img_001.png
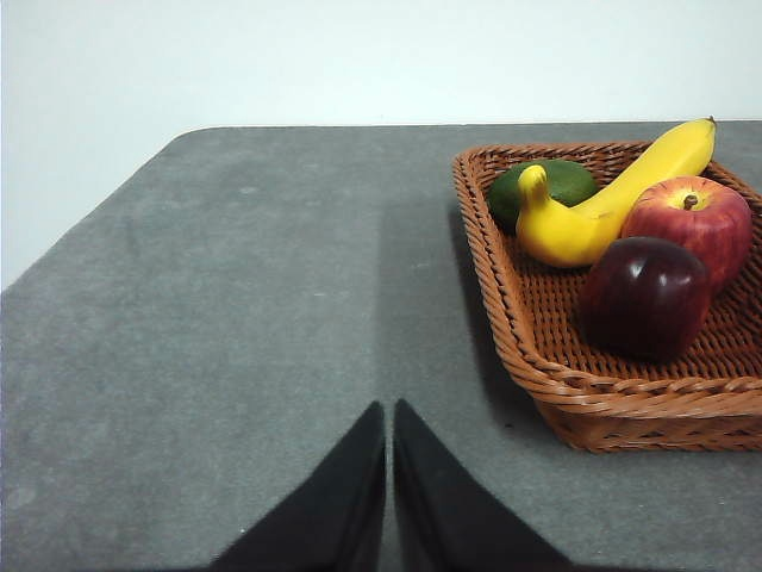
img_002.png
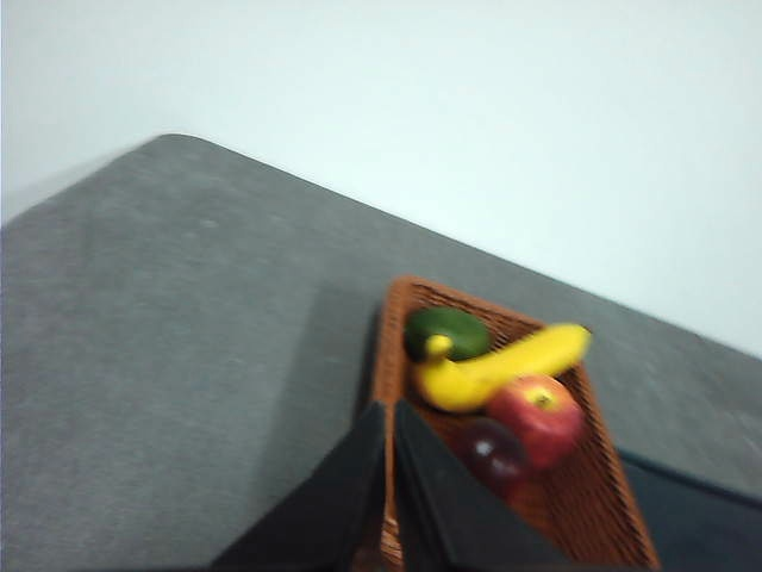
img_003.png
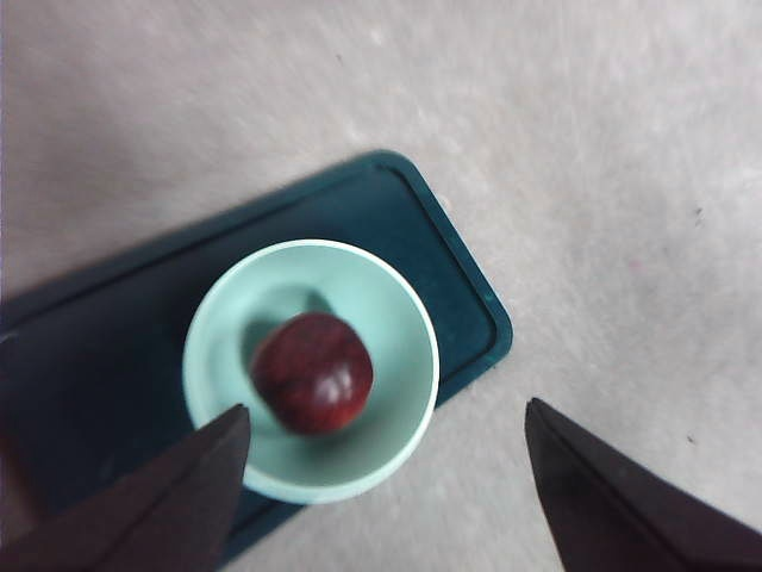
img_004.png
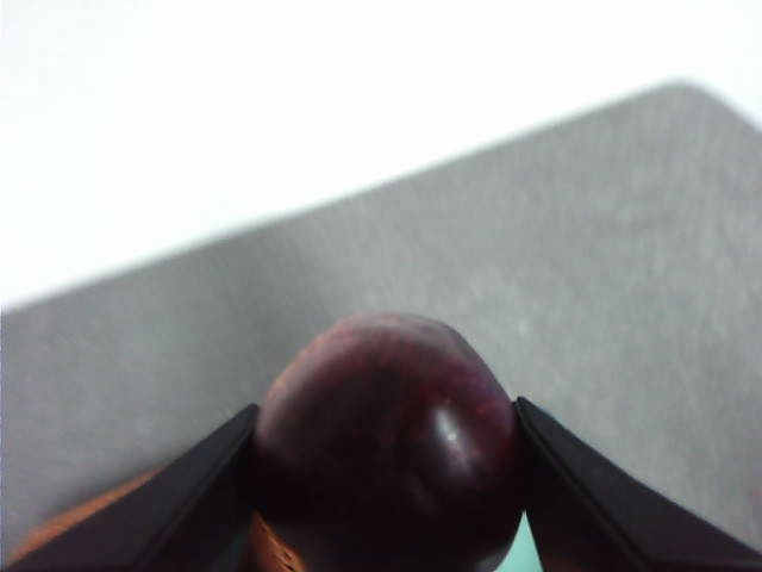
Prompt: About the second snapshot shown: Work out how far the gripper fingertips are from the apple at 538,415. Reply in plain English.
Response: The gap from the gripper tips to the apple at 538,415 is around 0.303 metres.

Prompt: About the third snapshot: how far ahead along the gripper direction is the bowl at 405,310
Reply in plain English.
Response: The remaining forward travel before the fingers are even with the bowl at 405,310 is 0.165 metres.

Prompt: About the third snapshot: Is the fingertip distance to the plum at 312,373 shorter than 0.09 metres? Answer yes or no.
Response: no

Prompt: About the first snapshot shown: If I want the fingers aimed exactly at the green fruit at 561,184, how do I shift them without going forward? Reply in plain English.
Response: To face the green fruit at 561,184 head-on, the hand should translate 0.124 metres right and 0.003 metres up.

